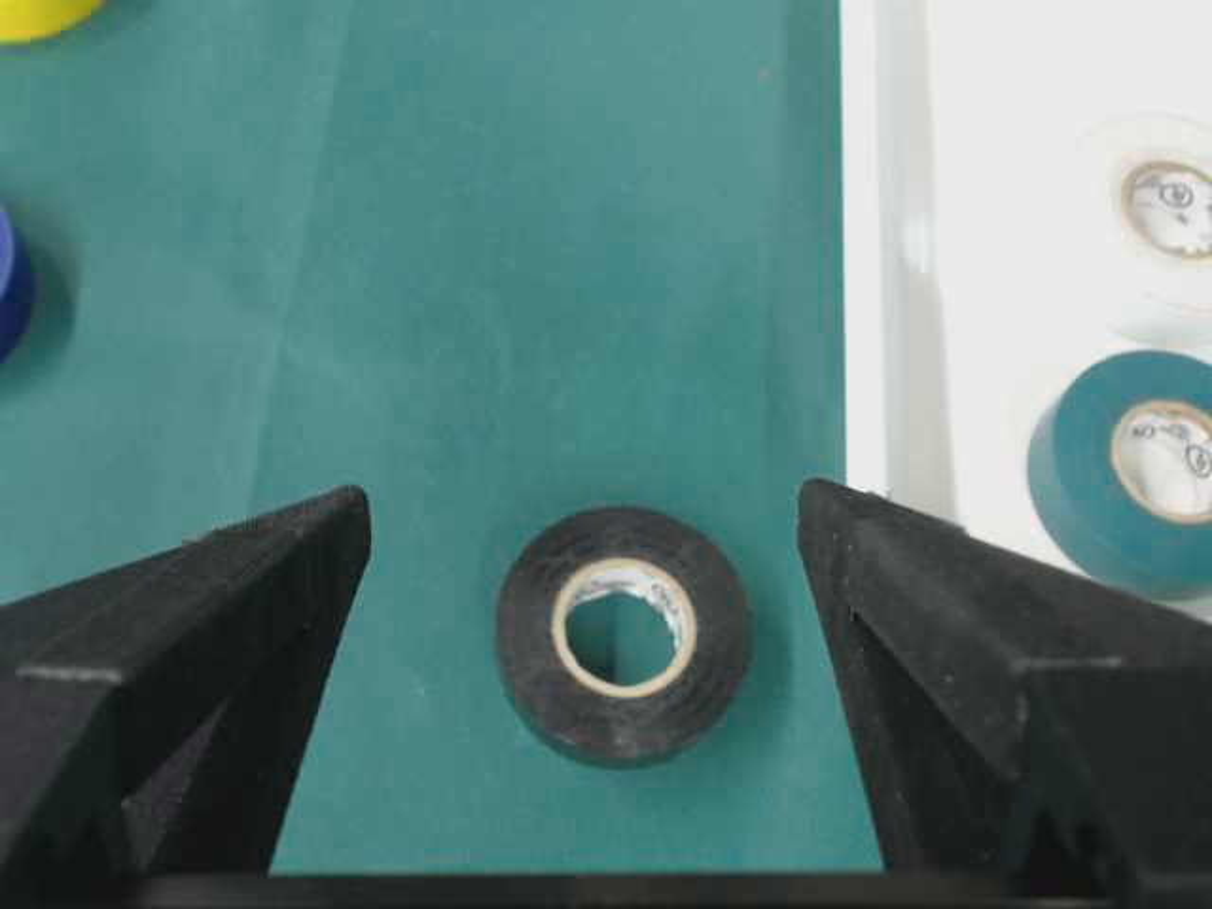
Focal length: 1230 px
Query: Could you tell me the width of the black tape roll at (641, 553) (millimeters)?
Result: 64 millimetres.
